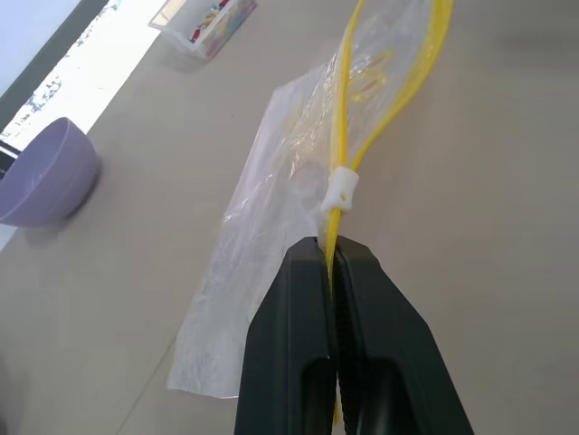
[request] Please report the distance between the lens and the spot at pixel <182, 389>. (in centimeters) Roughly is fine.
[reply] It's 20 centimeters away.
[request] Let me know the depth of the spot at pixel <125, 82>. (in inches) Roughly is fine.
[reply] Estimated at 20 inches.
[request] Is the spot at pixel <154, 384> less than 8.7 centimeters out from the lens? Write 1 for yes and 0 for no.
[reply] 0
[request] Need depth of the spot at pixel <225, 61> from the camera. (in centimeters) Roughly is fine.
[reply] About 35 centimeters from the camera.
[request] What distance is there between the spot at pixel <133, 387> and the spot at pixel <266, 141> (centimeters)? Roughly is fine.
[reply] Roughly 18 centimeters.
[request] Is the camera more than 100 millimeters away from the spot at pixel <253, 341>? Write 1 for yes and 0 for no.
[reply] 0
